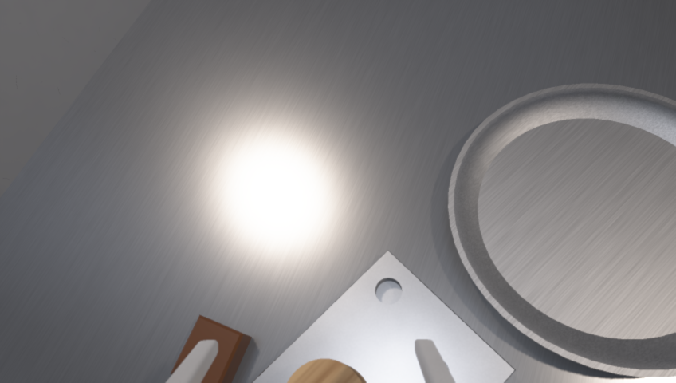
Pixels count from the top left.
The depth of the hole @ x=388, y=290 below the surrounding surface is 0.8 cm.
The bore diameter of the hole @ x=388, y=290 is 1.5 cm.
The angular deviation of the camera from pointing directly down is 27 degrees.
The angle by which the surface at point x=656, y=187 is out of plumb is 90 degrees.
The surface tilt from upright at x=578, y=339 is 62 degrees.
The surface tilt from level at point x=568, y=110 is 28 degrees.
